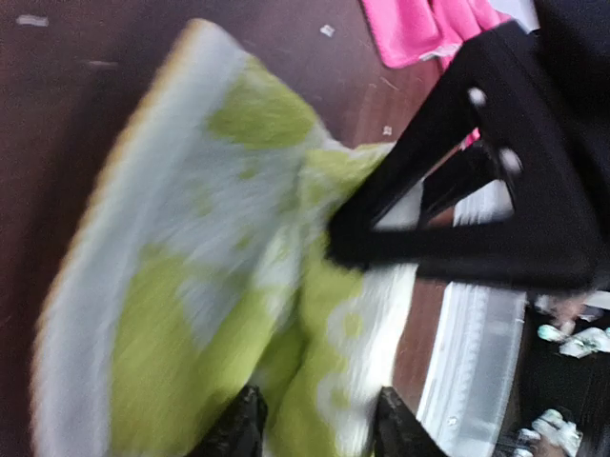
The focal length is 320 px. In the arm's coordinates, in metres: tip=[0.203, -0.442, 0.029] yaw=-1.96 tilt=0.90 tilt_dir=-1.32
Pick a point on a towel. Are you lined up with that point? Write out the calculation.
Towel: at (197, 289)
Going straight down, the gripper lands at: (316, 404)
Offset right in the image: about -0.030 m
Offset up in the image: about 0.037 m
Image right, in the arm's axes = (cos(yaw), sin(yaw)) = (cos(-1.96), sin(-1.96)) = (-0.379, -0.925)
Image up, in the arm's axes = (-sin(yaw), cos(yaw)) = (0.925, -0.379)
Move = offset right * image right + offset up * image up = -0.030 * (-0.379, -0.925) + 0.037 * (0.925, -0.379) = (0.046, 0.014) m
Target = tip + move = (0.203, -0.442) + (0.046, 0.014) = (0.249, -0.428) m
Distance to move = sqrt(0.046^2 + 0.014^2) = 0.048 m
Lined up (within 0.02 m)? 0.048 >= 0.02, so no
